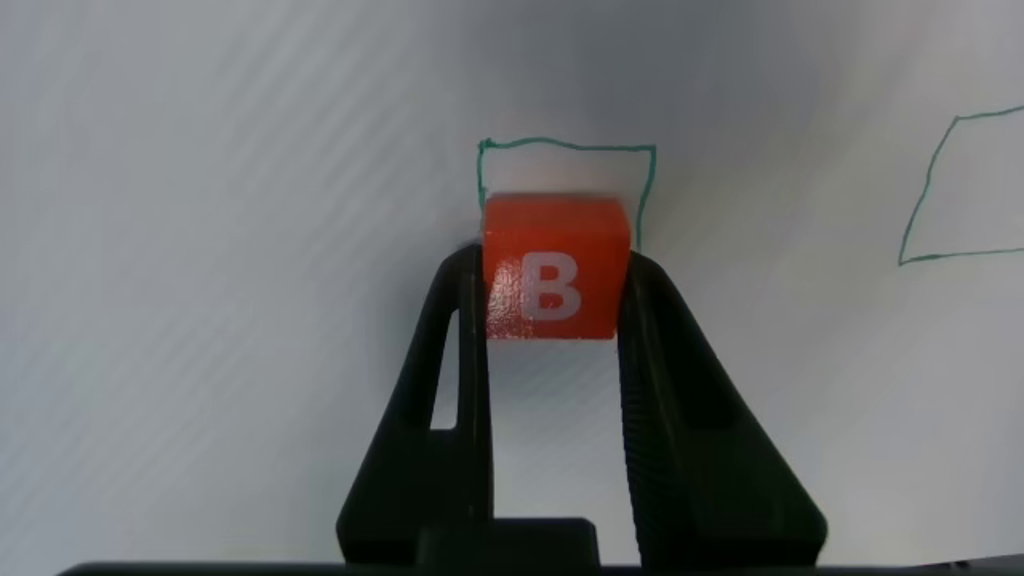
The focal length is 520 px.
the block - width - 1.2 inches
